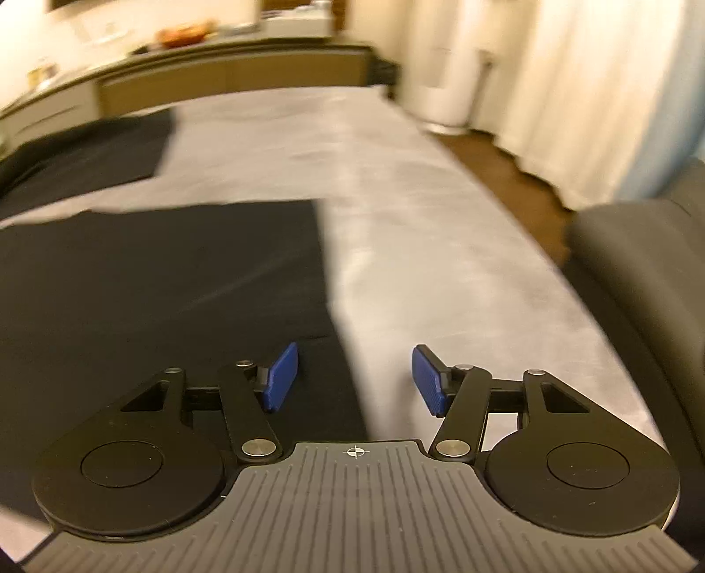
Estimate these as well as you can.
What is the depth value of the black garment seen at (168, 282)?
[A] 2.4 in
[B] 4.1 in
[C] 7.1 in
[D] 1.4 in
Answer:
C
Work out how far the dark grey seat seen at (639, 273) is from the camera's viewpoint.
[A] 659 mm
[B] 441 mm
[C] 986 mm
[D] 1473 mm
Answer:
B
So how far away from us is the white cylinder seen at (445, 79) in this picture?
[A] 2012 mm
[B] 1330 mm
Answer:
B
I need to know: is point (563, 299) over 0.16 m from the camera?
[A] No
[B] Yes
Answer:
B
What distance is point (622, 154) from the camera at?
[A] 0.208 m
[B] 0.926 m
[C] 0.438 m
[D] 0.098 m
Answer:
B
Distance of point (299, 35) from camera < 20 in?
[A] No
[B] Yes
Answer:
A
